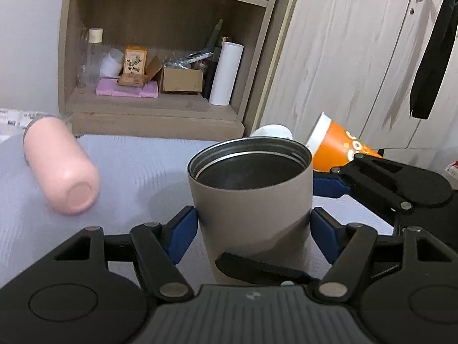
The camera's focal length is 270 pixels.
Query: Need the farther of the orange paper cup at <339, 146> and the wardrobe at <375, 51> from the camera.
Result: The wardrobe
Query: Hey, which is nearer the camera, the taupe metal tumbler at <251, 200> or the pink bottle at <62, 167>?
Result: The taupe metal tumbler
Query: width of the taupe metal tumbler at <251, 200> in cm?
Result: 6.3 cm
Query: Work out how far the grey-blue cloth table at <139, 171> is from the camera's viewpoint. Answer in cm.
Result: 29.9 cm
